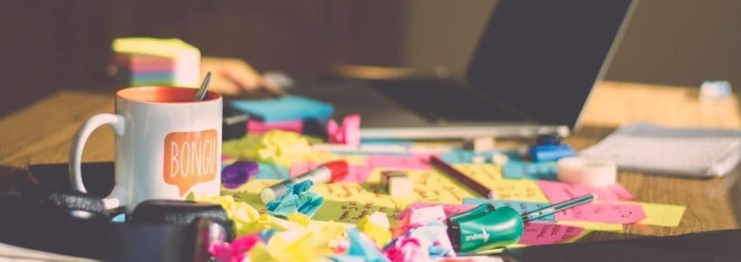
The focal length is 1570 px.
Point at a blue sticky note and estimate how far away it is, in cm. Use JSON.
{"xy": [285, 108], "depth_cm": 154.4}
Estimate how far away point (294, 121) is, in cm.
152.4
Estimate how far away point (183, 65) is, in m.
1.597
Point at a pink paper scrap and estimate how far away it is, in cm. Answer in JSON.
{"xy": [604, 213], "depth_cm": 123.4}
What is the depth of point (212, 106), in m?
1.141
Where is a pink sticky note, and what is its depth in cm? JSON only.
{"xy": [581, 190], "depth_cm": 130.9}
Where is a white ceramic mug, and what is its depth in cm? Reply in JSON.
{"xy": [158, 146], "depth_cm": 112.6}
